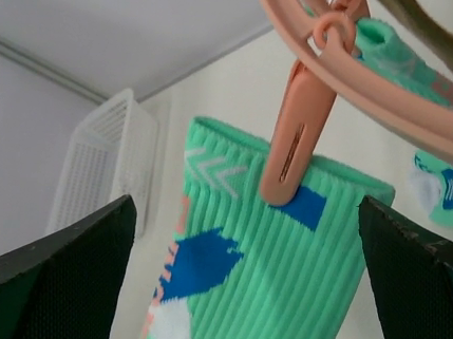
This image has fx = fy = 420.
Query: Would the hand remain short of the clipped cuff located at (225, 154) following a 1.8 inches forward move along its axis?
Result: no
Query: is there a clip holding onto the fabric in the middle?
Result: yes, there is
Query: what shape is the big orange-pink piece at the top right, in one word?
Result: curved
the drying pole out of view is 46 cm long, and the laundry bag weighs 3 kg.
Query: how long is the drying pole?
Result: the drying pole is 46 cm long.
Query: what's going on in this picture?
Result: a green ribbed piece of fabric with blue patches hangs from an orange-pink clip between two black gripper fingers, with a white basket in the background.
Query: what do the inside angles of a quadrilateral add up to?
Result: 360 degrees
